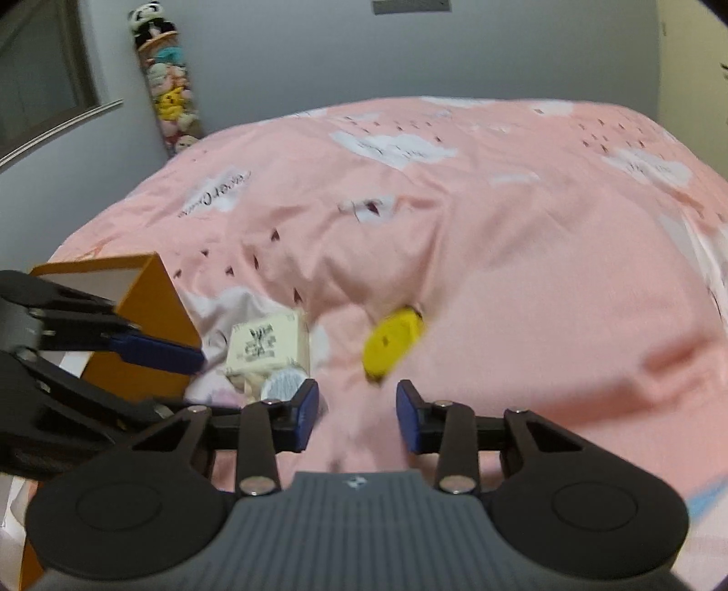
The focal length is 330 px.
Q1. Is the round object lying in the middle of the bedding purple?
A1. No, it's yellow.

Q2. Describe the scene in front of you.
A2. You are looking over a bed covered in rumpled pink bedding with a cloud-like pattern, with a few small items lying on it. An open box stands at the left, and a tall holder of plush toys is in the far corner against a grey wall. Your dark gripper fills the bottom of the view, with another dark mechanical part reaching in from the left.

Q3. Give the depth of the point at [317, 317] relative to the camera.
A3. 11.9 inches.

Q4. How far off is the orange box at [161, 307] from whoever took this picture?
A4. 9.6 inches.

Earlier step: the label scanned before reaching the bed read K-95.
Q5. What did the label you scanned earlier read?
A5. The label read K-95.

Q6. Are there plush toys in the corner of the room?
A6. Yes, in a tall holder.

